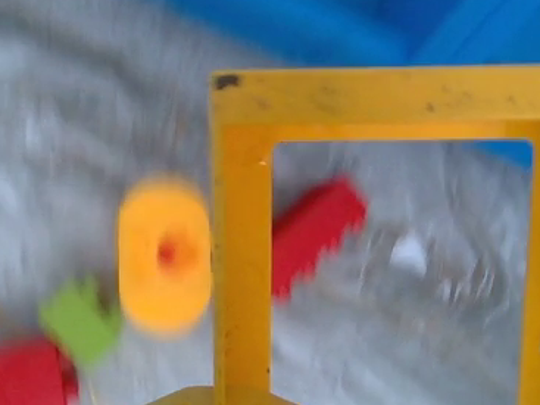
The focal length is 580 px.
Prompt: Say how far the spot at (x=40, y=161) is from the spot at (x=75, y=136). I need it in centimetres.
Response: 2.0 centimetres

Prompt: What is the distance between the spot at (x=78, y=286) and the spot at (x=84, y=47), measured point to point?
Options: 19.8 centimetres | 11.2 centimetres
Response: 11.2 centimetres

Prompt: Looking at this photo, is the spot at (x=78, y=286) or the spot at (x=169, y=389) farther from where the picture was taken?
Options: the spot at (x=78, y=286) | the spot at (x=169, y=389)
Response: the spot at (x=169, y=389)

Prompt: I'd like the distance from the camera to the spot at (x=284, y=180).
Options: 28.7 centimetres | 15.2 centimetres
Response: 28.7 centimetres

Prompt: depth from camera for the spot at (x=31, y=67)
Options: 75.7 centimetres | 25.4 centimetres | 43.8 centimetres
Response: 25.4 centimetres

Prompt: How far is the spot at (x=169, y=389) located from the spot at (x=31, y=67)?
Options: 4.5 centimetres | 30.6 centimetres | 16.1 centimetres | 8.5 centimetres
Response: 16.1 centimetres

